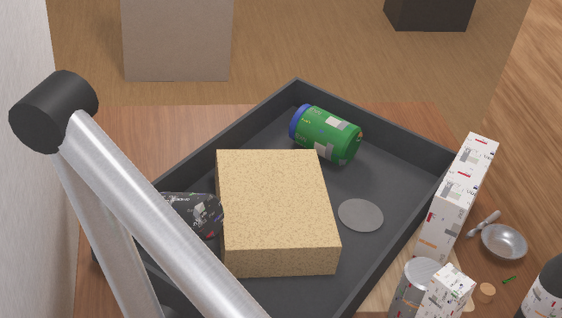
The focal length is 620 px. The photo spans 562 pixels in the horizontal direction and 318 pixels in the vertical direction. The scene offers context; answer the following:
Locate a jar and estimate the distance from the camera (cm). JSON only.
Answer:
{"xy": [325, 134], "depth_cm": 123.7}

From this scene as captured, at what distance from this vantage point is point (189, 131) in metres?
1.316

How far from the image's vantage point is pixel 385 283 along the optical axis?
1.061 meters

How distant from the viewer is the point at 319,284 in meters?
1.042

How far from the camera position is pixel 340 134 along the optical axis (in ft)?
4.026

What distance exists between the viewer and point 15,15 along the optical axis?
906 mm

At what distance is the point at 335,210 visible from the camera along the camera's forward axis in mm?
1180

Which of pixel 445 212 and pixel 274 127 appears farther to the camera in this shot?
pixel 274 127

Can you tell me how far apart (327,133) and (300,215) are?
23.7 centimetres

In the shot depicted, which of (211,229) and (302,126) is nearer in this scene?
(211,229)

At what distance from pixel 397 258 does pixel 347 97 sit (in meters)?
1.879

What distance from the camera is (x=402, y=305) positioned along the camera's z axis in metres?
0.952

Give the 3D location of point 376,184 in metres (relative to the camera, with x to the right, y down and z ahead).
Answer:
(0.191, 0.052, 1.249)

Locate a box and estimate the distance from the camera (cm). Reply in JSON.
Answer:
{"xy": [275, 214], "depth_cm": 105.4}

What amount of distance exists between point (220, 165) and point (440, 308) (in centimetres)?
47.0

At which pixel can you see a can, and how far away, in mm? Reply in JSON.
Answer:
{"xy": [411, 292], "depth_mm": 924}

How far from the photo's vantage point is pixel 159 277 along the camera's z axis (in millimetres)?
932

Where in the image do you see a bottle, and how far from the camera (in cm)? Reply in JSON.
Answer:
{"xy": [556, 287], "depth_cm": 92.4}

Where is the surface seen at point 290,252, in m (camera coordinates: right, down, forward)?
(0.015, 0.152, 1.009)

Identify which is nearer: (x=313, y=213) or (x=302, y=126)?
(x=313, y=213)

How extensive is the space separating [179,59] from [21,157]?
1.931 meters
